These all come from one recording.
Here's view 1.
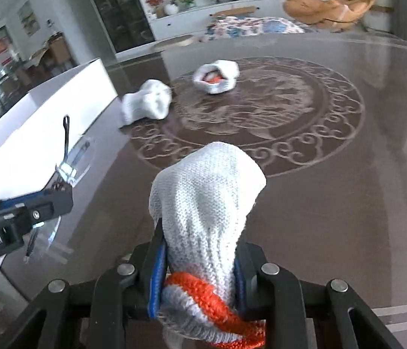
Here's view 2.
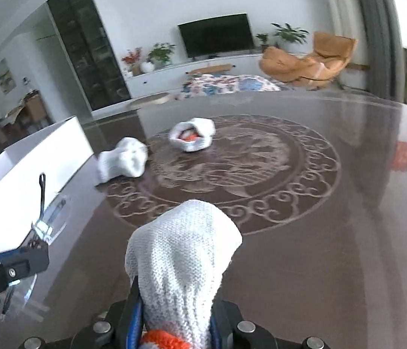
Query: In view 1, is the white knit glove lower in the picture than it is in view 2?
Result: No
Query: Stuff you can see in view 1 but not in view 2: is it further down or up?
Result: Down
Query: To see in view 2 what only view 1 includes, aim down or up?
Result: Down
